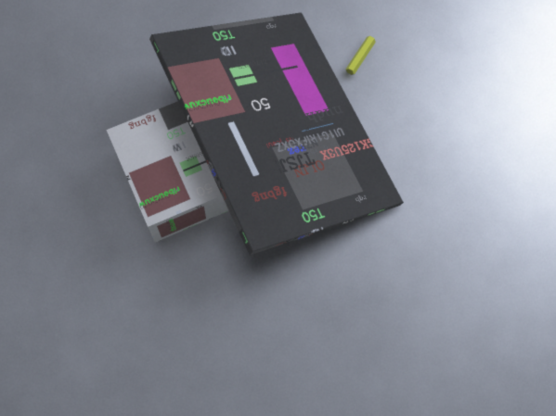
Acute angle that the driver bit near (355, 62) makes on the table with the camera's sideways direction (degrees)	58°
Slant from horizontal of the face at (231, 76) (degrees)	23°
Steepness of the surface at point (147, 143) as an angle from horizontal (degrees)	0°
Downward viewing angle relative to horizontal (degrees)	73°
